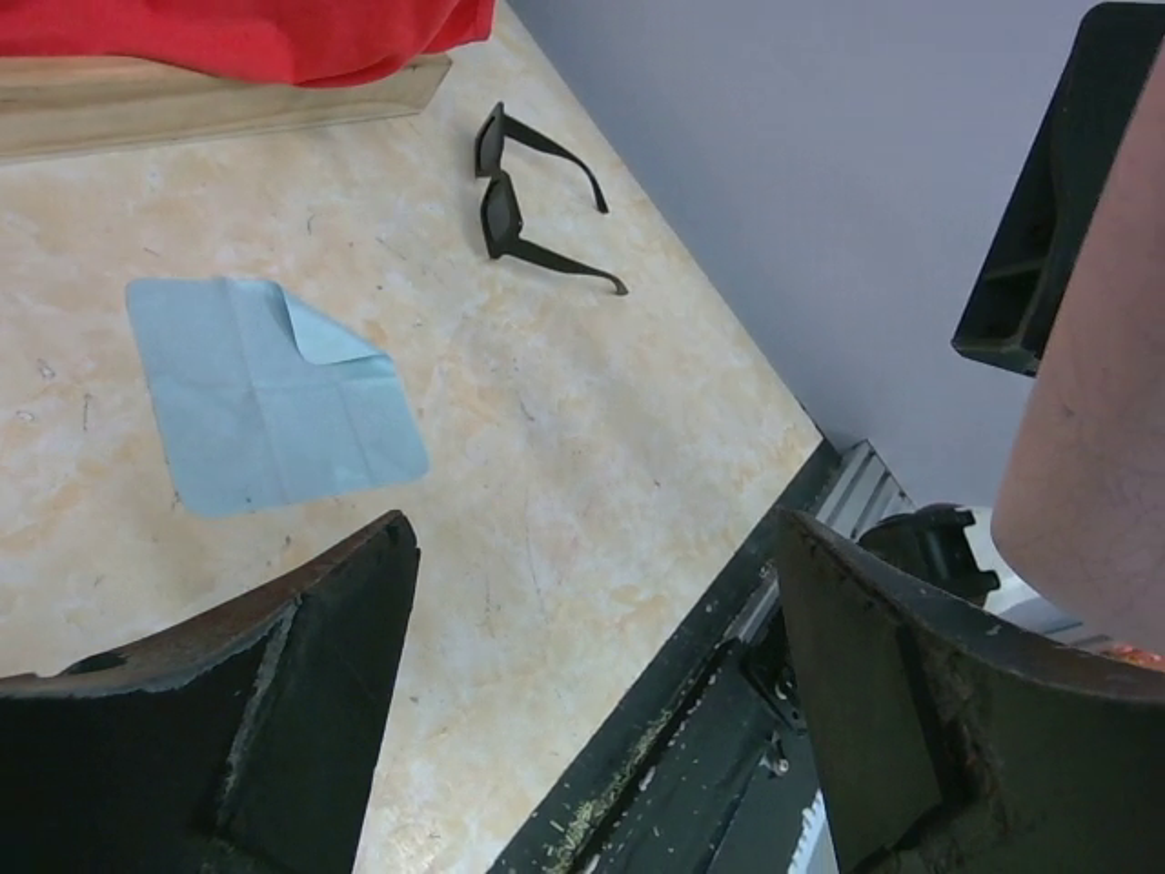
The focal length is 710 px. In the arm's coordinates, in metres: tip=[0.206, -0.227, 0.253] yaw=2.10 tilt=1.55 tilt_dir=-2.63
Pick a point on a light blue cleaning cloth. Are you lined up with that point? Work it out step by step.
Light blue cleaning cloth: pixel (281, 408)
Where the gripper would land, going straight down: (272, 764)
Error right in the picture ≈ -0.047 m
Error up in the picture ≈ 0.172 m
Picture right, in the arm's axes = (cos(yaw), sin(yaw)) = (cos(2.10), sin(2.10)) = (-0.505, 0.863)
Picture up, in the arm's axes = (-sin(yaw), cos(yaw)) = (-0.863, -0.505)
Move = error right · picture right + error up · picture up = -0.047 · (-0.505, 0.863) + 0.172 · (-0.863, -0.505) = (-0.125, -0.127) m
Target = tip + move = (0.206, -0.227) + (-0.125, -0.127) = (0.081, -0.354) m
Distance to move = √((-0.125)² + (-0.127)²) = 0.178 m
Lined up (within 0.02 m)? 0.178 ≥ 0.02, so no
